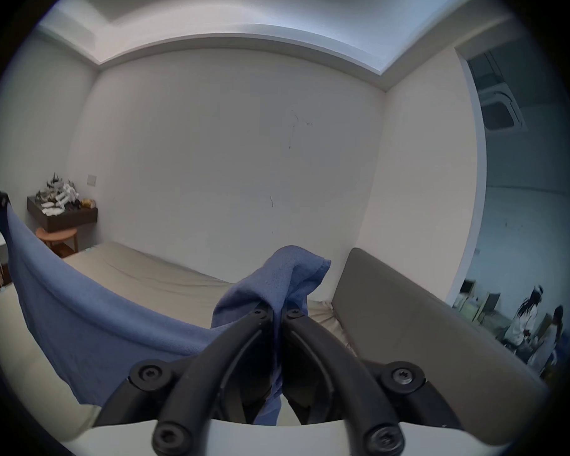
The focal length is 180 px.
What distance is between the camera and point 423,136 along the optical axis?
2.317 ft

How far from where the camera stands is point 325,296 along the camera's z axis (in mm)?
1324

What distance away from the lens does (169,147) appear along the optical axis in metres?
1.031

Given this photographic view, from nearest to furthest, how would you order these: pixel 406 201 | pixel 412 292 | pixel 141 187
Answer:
pixel 412 292, pixel 406 201, pixel 141 187

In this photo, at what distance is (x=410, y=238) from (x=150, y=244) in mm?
1737

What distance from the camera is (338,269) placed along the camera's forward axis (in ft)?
4.258

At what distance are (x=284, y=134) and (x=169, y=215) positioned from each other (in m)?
1.000

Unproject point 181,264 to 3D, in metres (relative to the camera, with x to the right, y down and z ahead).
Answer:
(-0.787, 0.280, 1.187)

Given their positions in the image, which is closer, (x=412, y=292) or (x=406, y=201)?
(x=412, y=292)

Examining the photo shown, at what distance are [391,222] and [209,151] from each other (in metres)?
1.247

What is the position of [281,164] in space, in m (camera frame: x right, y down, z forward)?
(-0.021, -0.425, 1.134)

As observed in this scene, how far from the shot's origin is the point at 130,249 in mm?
1084

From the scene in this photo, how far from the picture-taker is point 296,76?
1.016 metres

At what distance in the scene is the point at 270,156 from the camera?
1.119 metres

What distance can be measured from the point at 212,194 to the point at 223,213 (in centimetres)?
15.5

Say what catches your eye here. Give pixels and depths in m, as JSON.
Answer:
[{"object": "dark headboard", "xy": [418, 341], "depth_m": 0.459}]

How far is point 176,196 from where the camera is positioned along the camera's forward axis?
110.2cm

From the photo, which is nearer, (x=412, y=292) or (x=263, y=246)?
(x=412, y=292)
